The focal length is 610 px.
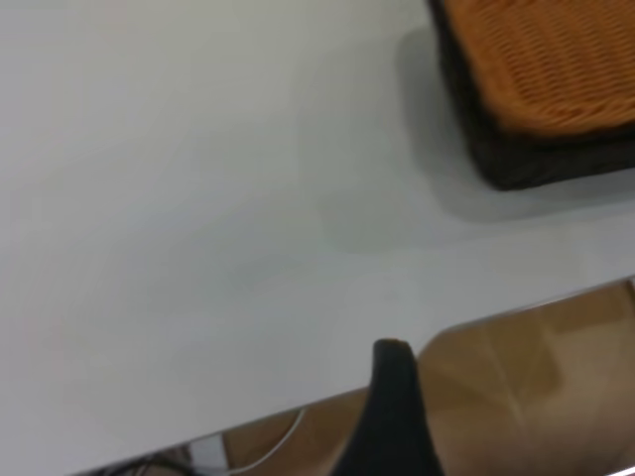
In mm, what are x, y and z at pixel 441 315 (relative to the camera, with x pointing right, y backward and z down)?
(93, -483, 56)

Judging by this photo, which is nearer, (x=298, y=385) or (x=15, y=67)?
(x=298, y=385)

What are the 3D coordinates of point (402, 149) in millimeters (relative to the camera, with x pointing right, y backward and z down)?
(69, -537, -85)

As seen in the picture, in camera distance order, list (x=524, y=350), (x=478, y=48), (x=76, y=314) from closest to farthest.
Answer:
(x=478, y=48)
(x=76, y=314)
(x=524, y=350)

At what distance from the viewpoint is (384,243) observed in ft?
1.656

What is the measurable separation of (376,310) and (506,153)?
0.157 m

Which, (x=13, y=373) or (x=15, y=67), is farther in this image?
(x=15, y=67)

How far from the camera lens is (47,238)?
50.6cm

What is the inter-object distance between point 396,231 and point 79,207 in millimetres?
267

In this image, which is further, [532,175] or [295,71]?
[295,71]

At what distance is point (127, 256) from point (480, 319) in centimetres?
29.0

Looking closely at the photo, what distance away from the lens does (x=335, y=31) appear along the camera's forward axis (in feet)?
1.909

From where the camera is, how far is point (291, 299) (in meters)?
0.488

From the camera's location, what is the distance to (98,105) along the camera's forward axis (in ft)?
1.810

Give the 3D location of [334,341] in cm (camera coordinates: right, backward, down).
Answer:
(0.8, -47.6, 7.6)

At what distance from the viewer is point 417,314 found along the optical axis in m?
0.483

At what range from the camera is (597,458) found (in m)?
1.280

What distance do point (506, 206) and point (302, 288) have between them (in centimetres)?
18.7

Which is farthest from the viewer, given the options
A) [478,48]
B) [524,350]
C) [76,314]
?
[524,350]

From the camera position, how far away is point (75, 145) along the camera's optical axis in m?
0.537

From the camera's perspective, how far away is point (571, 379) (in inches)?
52.57

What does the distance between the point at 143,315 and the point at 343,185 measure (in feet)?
0.646

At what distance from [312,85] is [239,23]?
0.324ft
